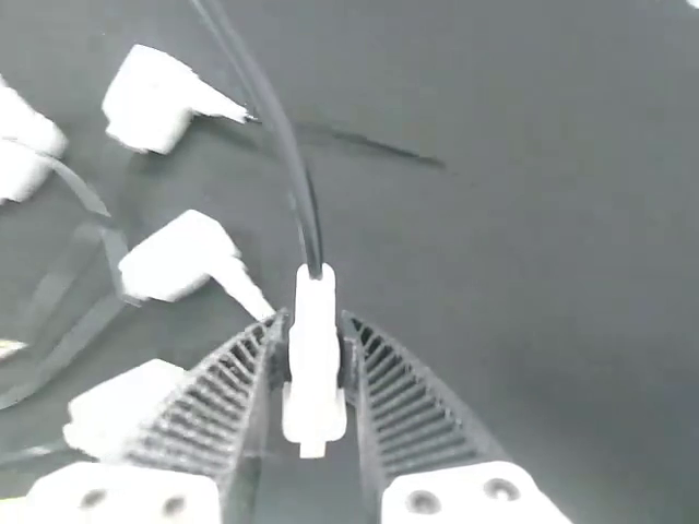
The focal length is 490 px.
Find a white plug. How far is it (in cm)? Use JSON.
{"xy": [154, 97], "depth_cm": 28.3}
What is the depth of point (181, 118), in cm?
29.5
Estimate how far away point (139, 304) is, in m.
0.27
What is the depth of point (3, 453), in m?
0.24
